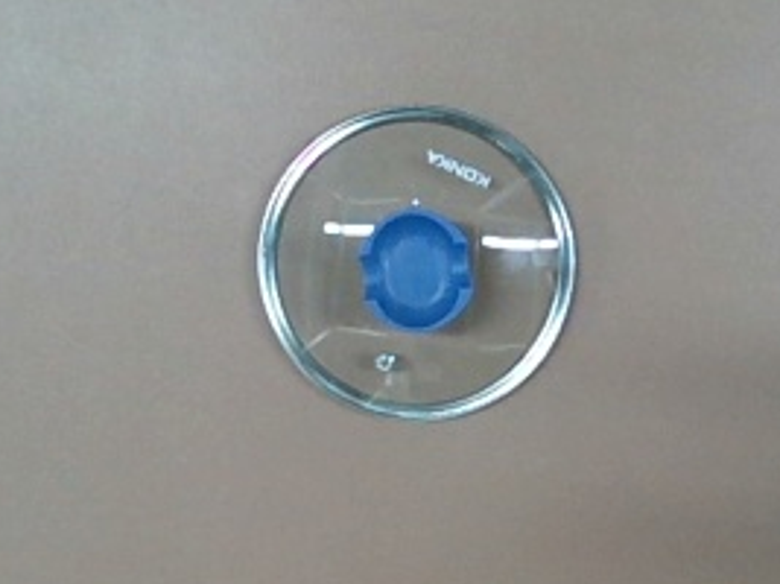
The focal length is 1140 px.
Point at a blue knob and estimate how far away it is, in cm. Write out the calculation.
Position in the image: (419, 258)
Edge pixels: (416, 208), (416, 331)
Size in pixels = 331 - 208 = 123 px
Real size ≈ 6.2 cm
Depth = focal length * real size / size in pixels = 1140 * 6.2 / 123 = 57.5 cm
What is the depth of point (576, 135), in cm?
61.8
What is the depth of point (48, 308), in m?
0.63
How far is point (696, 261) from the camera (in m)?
0.63
